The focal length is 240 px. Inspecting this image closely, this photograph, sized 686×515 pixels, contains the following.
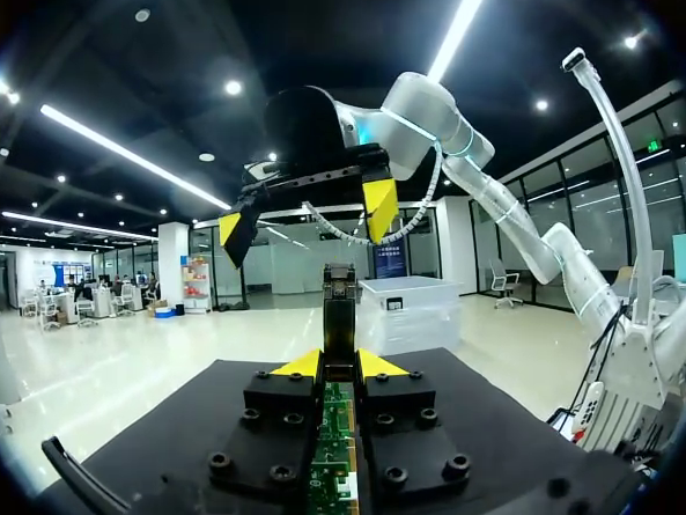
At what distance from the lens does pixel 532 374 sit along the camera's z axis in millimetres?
1450

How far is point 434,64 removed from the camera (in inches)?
54.81

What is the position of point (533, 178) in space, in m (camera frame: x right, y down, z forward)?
(3.521, -1.468, 3.305)

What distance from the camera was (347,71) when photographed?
181.9cm

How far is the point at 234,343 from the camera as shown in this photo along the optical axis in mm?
3142

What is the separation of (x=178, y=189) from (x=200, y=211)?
149.6 centimetres

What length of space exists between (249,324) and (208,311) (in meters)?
1.96

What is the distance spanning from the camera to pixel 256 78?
1.73 m

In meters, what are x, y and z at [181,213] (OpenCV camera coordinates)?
(-4.085, -1.116, 5.098)

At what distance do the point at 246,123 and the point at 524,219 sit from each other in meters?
2.94

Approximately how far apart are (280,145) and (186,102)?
8.711 ft

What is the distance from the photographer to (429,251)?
5588 mm

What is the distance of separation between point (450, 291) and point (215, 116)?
10.548ft

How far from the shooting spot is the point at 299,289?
5815 mm

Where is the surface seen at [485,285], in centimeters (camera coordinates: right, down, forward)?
(337.7, 65.4, 506.0)

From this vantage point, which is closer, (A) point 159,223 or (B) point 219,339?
(B) point 219,339

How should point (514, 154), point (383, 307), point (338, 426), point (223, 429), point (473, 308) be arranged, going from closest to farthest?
point (338, 426) → point (223, 429) → point (383, 307) → point (514, 154) → point (473, 308)

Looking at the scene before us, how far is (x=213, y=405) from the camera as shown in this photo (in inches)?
14.74

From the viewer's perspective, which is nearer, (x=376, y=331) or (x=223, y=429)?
(x=223, y=429)

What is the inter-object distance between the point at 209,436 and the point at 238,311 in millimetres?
5803

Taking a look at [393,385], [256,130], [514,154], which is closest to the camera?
[393,385]

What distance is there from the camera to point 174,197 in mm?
4129

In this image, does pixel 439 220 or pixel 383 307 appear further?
pixel 439 220
